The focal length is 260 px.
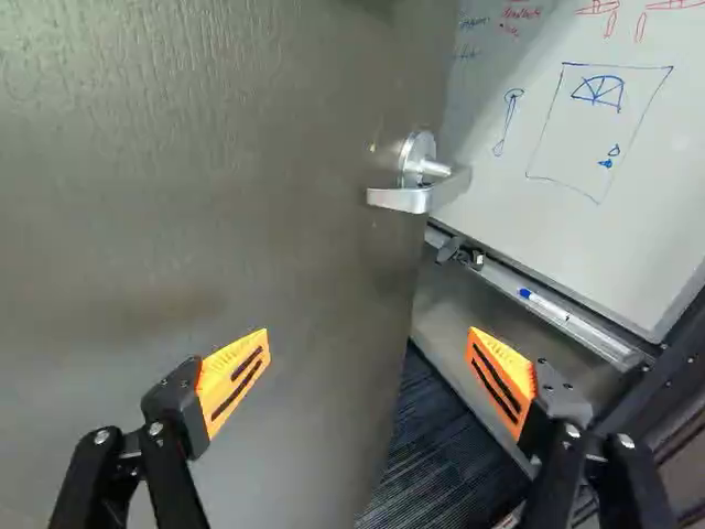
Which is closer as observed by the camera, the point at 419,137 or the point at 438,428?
the point at 419,137

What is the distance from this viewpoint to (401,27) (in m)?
0.231

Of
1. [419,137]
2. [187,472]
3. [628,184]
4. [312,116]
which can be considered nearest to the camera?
[187,472]

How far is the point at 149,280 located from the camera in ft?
0.436

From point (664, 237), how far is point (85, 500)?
2.417 feet

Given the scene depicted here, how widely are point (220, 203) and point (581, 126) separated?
0.687 metres

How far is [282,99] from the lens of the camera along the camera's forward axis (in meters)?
0.162

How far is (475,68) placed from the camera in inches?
26.87

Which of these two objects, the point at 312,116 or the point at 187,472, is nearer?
the point at 187,472

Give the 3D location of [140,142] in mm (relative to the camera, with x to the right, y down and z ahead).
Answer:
(-96, -57, 112)

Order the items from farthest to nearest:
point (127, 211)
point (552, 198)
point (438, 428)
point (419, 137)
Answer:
point (438, 428) > point (552, 198) > point (419, 137) > point (127, 211)

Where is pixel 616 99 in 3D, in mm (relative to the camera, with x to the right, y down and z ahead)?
(461, -318, 461)

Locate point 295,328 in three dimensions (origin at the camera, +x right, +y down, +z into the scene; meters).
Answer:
(-0.064, 0.052, 0.252)

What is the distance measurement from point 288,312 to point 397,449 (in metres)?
0.998

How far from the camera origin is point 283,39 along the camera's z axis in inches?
5.90

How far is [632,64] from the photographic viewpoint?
428 mm

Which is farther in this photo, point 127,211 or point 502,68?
point 502,68

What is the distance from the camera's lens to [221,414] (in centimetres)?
13.2

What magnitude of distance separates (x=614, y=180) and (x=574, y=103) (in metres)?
0.176

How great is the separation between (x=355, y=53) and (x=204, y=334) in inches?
9.10

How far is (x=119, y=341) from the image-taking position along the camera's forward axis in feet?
0.426

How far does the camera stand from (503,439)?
3.263ft

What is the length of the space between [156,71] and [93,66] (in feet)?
0.074
